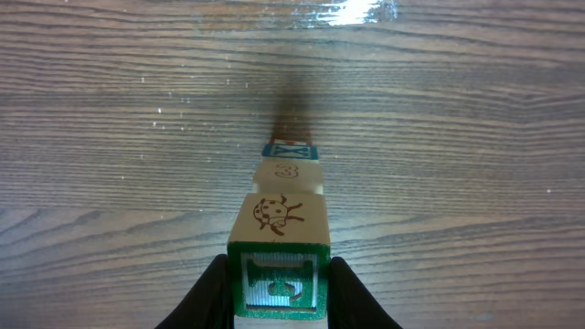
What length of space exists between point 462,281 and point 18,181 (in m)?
0.364

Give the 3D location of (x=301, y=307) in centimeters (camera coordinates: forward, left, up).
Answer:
(8.6, -0.3, -4.2)

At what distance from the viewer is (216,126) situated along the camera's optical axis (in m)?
0.211

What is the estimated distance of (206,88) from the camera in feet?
0.669

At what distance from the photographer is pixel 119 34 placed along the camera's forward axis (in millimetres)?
196

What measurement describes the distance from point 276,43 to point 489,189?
0.186 m

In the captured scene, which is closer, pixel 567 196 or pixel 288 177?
pixel 288 177

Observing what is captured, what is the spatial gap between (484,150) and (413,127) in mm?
55

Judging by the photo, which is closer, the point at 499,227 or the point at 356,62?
the point at 356,62

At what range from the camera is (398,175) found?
217 mm

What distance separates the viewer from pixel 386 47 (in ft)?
0.628

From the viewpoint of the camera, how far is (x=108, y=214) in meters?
0.236

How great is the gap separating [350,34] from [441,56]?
0.061 m

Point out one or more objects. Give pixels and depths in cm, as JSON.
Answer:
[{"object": "table", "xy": [475, 100], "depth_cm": 19.9}, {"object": "tower", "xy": [278, 219], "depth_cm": 9.4}]

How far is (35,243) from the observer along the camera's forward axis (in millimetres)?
247

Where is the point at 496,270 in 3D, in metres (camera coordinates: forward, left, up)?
(0.238, -0.167, -0.086)

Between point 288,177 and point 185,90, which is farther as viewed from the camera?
point 185,90

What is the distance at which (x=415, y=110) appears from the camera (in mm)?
203
